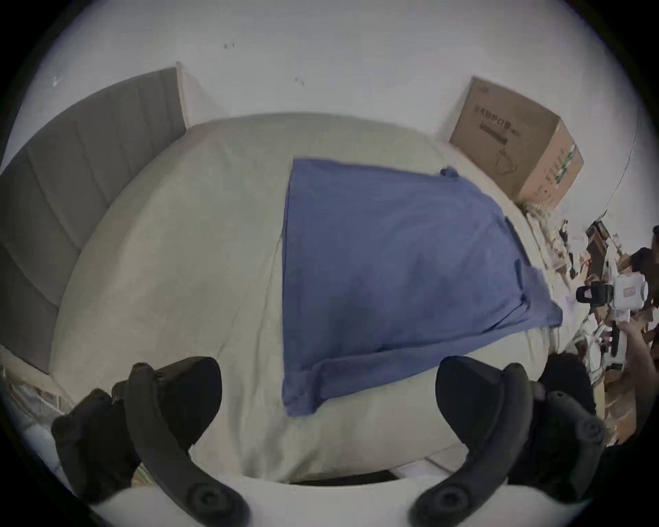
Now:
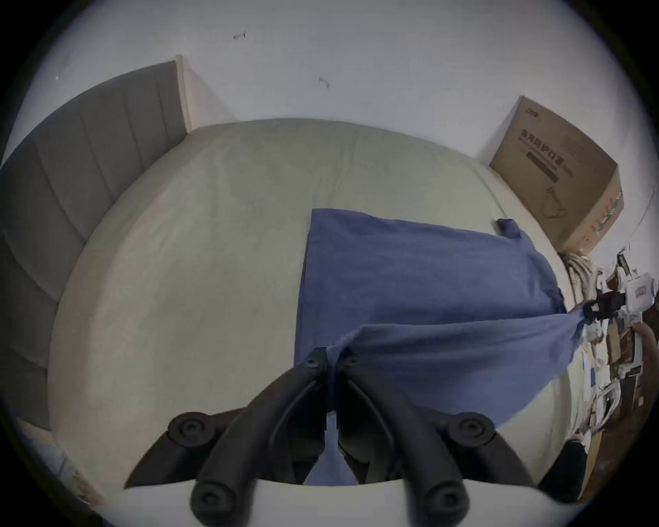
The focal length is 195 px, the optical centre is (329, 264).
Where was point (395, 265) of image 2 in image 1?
[348, 181]
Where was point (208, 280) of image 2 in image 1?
[231, 193]
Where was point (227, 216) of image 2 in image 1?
[239, 166]
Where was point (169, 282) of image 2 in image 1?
[202, 198]
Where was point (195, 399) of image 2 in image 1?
[219, 246]
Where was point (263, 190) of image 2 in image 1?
[262, 153]
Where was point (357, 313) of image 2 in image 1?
[324, 198]
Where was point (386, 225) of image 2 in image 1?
[344, 165]
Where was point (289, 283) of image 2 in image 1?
[283, 189]
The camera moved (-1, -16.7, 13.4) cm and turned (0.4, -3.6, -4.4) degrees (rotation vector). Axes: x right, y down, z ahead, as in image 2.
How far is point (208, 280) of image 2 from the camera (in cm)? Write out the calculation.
In image 1: (231, 193)
Lens distortion: too large to triangulate
Depth ≈ 20.5 cm
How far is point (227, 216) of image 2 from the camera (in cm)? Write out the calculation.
In image 1: (239, 166)
Lens distortion: too large to triangulate
Depth ≈ 26.8 cm
